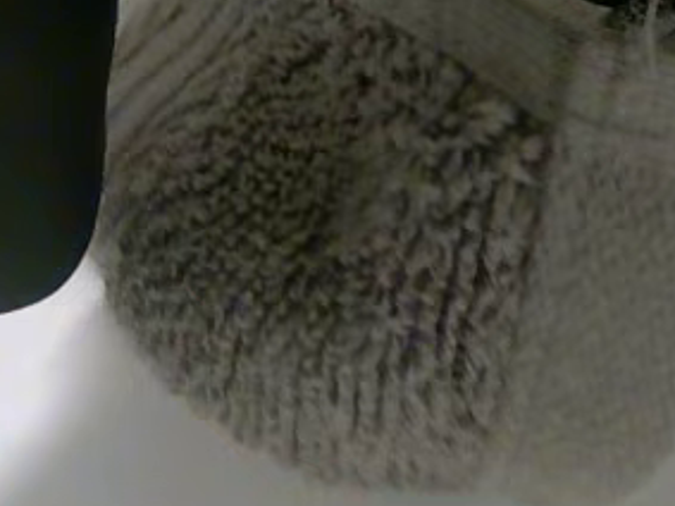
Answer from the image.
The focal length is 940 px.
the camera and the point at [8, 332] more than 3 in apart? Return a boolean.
true
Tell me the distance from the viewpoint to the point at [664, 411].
16.3 cm
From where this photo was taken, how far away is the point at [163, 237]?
15.0 cm
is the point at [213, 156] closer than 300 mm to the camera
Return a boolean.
true
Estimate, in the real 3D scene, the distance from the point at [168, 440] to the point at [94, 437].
1.1 cm
